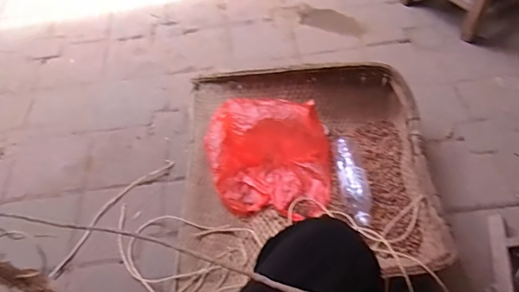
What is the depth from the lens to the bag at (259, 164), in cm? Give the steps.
Edge pixels: (206, 155), (331, 155)
Actual size across the view ≈ 29.2 cm
Size in the image = 331 − 206 = 125 px
Focal length ≈ 450 px
Depth = focal length × actual size ÷ size in the image = 450 × 29.2 ÷ 125 = 105.1 cm
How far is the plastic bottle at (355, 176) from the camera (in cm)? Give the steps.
Edge pixels: (341, 136), (364, 225)
Actual size across the view ≈ 21.0 cm
Size in the image = √((364 − 341)² + (225 − 136)²) = 92 px
Depth = focal length × actual size ÷ size in the image = 450 × 21.0 ÷ 92 = 102.7 cm
